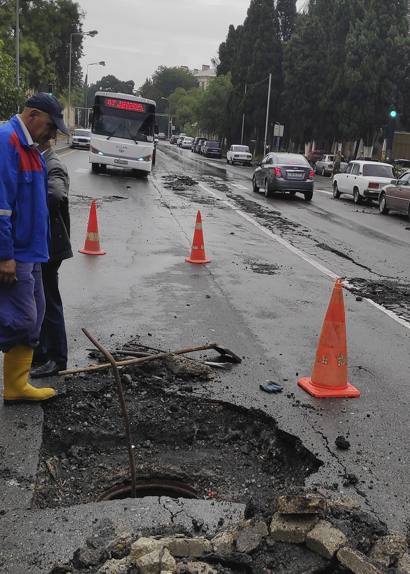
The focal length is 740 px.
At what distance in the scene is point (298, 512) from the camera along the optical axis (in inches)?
120

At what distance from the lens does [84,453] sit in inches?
185

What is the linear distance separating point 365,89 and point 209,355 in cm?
4729

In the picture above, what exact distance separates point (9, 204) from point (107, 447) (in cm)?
166

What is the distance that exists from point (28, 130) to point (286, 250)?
899 centimetres

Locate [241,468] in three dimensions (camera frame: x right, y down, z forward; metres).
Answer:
(0.23, 1.12, 4.56)

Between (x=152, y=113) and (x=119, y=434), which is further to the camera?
(x=152, y=113)

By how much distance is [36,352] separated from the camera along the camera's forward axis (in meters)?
5.78

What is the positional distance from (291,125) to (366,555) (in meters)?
63.8

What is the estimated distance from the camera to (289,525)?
9.95 ft

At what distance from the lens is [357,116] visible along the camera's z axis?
5146 centimetres

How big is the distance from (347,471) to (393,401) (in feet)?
4.69

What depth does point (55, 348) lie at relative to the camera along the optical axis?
5737 mm

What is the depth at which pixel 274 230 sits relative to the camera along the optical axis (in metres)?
16.5

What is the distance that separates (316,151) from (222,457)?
60591mm

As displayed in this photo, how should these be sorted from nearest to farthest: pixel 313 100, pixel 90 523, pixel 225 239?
pixel 90 523
pixel 225 239
pixel 313 100

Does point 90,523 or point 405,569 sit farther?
point 90,523

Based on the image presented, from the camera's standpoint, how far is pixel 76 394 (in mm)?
5373

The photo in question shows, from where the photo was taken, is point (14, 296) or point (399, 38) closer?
point (14, 296)

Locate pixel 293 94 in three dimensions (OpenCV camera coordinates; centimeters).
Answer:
(742, -1607, 6137)

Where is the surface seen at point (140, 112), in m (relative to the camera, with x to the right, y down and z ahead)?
(-2.57, -7.05, 29.94)

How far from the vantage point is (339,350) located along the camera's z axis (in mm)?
5770

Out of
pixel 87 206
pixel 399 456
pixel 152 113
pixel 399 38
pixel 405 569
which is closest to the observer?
pixel 405 569
